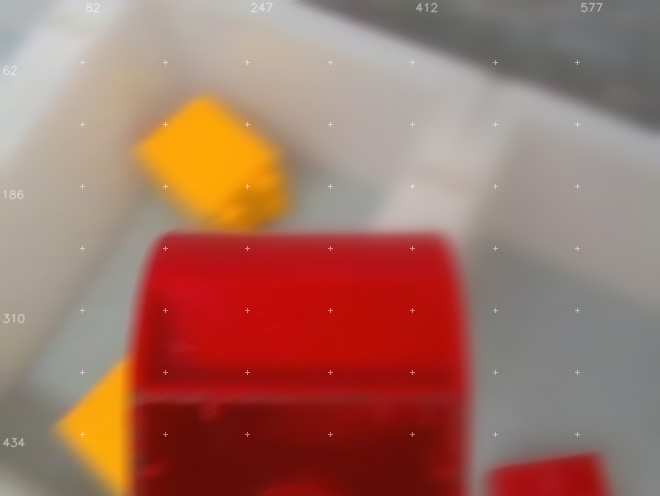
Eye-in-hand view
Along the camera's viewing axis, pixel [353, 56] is 8.9 in out.
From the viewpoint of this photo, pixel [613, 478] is 9.7 in away.
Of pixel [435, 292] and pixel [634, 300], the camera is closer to pixel [435, 292].
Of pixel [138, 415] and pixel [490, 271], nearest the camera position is pixel [138, 415].
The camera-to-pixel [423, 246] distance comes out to 3.3 in.
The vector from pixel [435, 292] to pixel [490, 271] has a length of 7.8 in.
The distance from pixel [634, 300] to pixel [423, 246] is 8.0 in.
